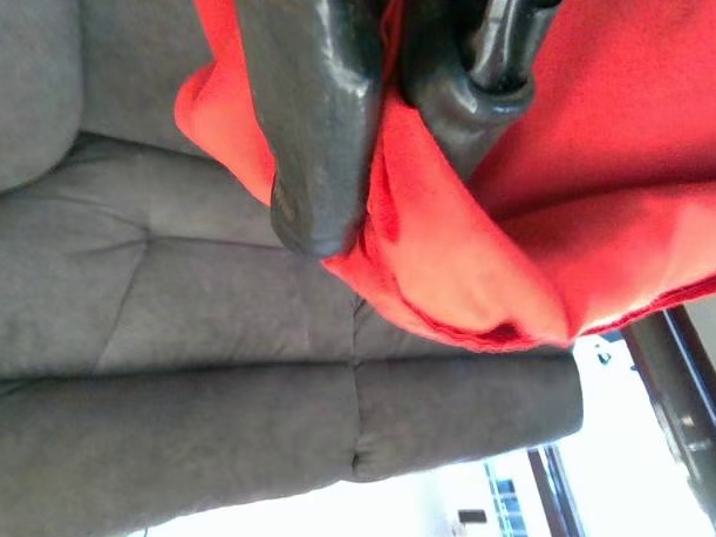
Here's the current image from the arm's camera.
[INFO] the spot at (229, 430)–the spot at (631, 244) distance (millimetres): 690
[INFO] the spot at (229, 430) depth from viewpoint (millimetres): 679
[INFO] the spot at (411, 250) depth estimate (millimetres): 65
[INFO] camera-to-spot at (395, 266) distance (millimetres): 69
[INFO] depth to the spot at (174, 500) (millimetres): 635
[INFO] range to the spot at (14, 338) (millimetres): 568
